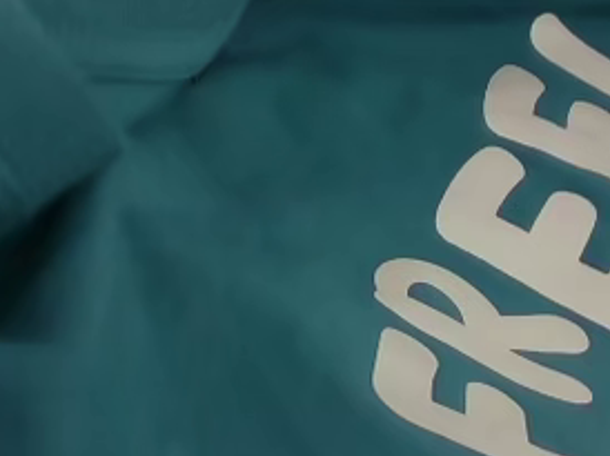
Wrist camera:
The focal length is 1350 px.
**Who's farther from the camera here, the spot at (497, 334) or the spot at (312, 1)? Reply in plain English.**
The more distant is the spot at (312, 1).

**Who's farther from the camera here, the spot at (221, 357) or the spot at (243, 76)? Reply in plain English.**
The more distant is the spot at (243, 76).

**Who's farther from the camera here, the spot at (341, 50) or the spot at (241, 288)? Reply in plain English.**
The more distant is the spot at (341, 50).

